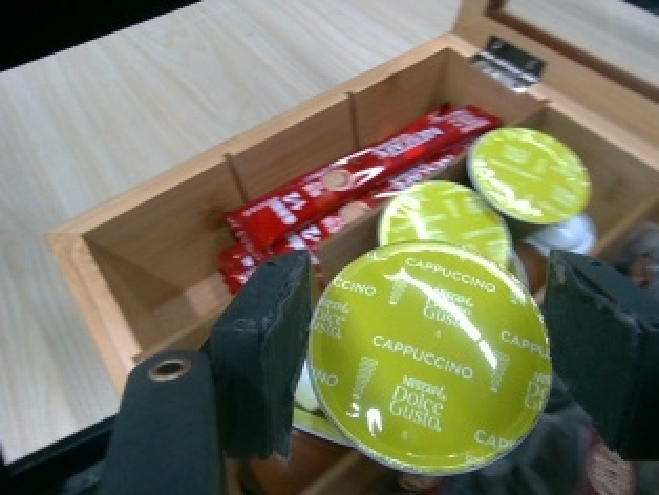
1. Suppose a camera move to centre the hinge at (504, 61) is too small. Which side of centre will the hinge still be on, right or left?
1: right
2: left
1
2. If the robot kept only the left half of the image, would the lid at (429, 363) still be visible?
1: yes
2: no
2
3. Which half of the picture (right or left) would you mask so that the hinge stays visible?
1: right
2: left
2
4. Poking the lid so it moves toward the image's vertical centre line: right or left side?
1: right
2: left
1
